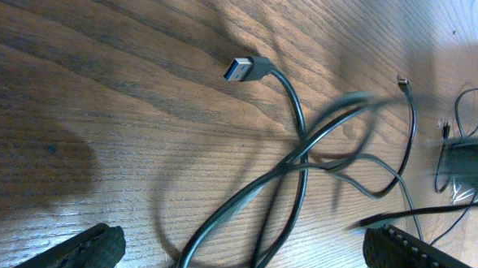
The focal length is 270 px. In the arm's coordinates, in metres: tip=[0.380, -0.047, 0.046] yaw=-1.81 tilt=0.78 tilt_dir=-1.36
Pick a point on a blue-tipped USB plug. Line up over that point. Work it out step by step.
Blue-tipped USB plug: at (249, 68)
Spot straight below the gripper: (170, 199)
Gap right in the image ≈ 0.042 m
Gap up in the image ≈ 0.069 m
Image right, in the arm's axes = (cos(yaw), sin(yaw)) = (cos(-1.81), sin(-1.81)) = (-0.237, -0.972)
Image up, in the arm's axes = (-sin(yaw), cos(yaw)) = (0.972, -0.237)
Move = gap right * image right + gap up * image up = 0.042 * (-0.237, -0.972) + 0.069 * (0.972, -0.237) = (0.057, -0.057) m
New position = tip + move = (0.380, -0.047) + (0.057, -0.057) = (0.437, -0.104) m
Length of the move = sqrt(0.057^2 + (-0.057)^2) = 0.081 m
Lined up before moving (within 0.02 m)? 0.081 >= 0.02, so no
